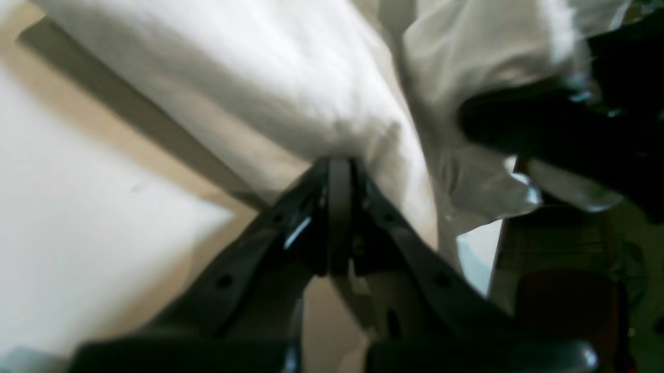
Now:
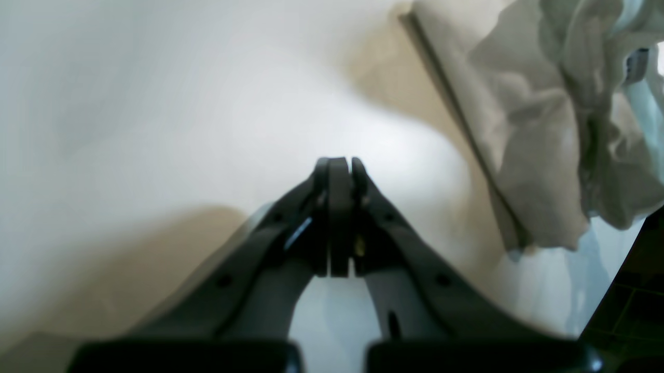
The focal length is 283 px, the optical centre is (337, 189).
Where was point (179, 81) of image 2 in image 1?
out of view
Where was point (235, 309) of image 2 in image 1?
on the gripper
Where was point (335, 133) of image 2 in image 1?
out of view
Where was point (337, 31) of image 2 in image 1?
out of view
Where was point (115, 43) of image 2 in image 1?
out of view
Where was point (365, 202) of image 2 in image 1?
on the gripper
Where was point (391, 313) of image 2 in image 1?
on the gripper
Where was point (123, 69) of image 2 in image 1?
out of view
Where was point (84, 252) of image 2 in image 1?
out of view
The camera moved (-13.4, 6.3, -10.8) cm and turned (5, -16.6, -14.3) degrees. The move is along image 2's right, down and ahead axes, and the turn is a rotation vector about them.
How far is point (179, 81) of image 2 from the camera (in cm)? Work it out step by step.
Match in image 1: out of view, so can't triangulate
Estimated depth ≈ 13.5 cm
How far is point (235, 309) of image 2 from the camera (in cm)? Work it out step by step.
Match in image 1: it moves with the camera, so can't triangulate
Estimated depth ≈ 5.7 cm
